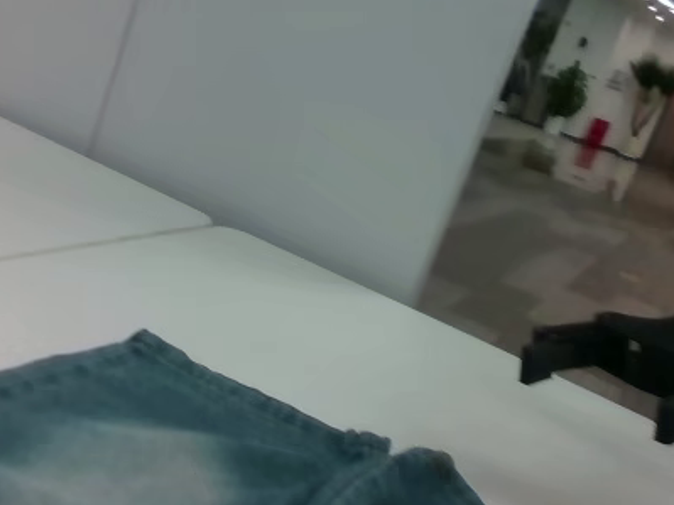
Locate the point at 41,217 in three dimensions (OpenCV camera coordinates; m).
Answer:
(-0.248, -0.030, 0.856)

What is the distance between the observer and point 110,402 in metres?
0.564

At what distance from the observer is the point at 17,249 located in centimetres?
76.0

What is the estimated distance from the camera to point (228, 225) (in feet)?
3.542

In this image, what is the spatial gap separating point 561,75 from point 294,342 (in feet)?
16.882

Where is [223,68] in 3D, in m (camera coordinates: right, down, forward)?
(-0.117, -0.192, 1.058)

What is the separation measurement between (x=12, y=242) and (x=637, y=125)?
5451mm

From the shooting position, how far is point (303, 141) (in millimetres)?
1035

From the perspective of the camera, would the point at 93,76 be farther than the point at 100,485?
Yes

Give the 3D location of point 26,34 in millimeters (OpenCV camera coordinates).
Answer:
(-350, -246, 1140)

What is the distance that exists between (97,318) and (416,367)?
0.265m

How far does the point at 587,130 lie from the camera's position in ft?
19.003

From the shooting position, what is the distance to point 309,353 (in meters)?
0.765

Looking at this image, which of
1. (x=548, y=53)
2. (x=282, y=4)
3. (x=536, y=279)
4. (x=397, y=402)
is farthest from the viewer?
(x=548, y=53)

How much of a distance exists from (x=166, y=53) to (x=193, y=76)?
0.041 metres

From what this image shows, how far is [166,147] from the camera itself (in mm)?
1093

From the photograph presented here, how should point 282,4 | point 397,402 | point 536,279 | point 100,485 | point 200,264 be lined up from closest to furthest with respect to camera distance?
point 100,485, point 397,402, point 200,264, point 282,4, point 536,279

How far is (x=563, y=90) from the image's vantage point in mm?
5661

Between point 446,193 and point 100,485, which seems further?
point 446,193

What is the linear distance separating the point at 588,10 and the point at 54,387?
18.181 feet

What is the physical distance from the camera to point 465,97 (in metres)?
0.969

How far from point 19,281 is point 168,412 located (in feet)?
0.623

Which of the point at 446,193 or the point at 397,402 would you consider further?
the point at 446,193
